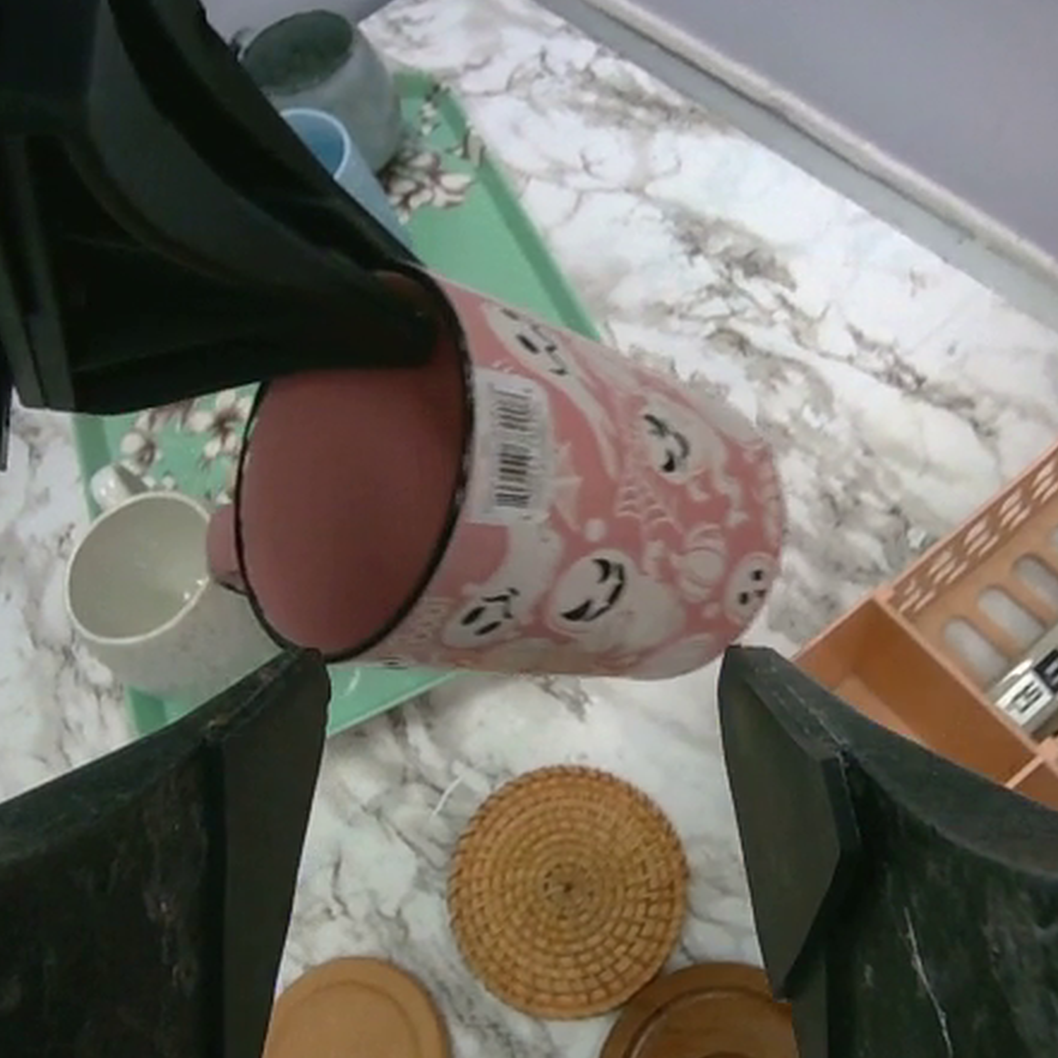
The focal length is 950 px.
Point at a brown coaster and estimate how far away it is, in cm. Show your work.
Pixel: (569, 879)
Endpoints: (481, 977), (654, 804)
Span in the image = √((654 - 481)² + (977 - 804)²) = 245 px
True span ≈ 10.5 cm
Depth = focal length · true span / span in the image = 950 · 10.5 / 245 = 40.7 cm
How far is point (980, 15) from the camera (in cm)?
46.6
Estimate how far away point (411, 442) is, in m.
0.245
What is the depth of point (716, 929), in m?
0.403
